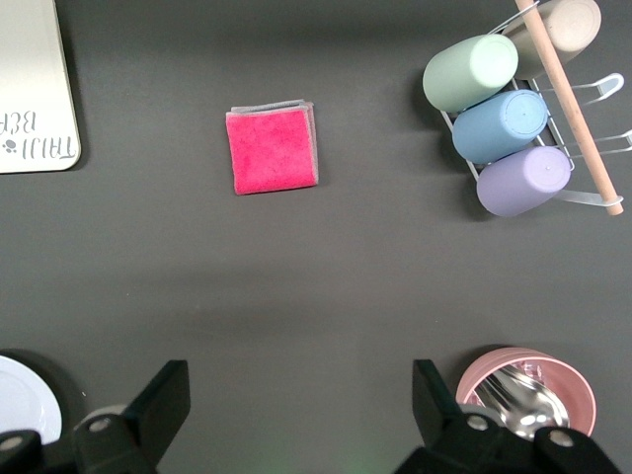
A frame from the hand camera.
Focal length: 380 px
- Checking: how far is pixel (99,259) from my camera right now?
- 0.596 meters
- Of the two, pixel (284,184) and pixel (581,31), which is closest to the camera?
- pixel (581,31)
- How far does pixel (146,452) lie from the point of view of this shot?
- 0.117 meters
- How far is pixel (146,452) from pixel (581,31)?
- 0.480 meters
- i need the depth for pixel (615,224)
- 0.579 meters
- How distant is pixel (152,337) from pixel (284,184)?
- 0.335 meters
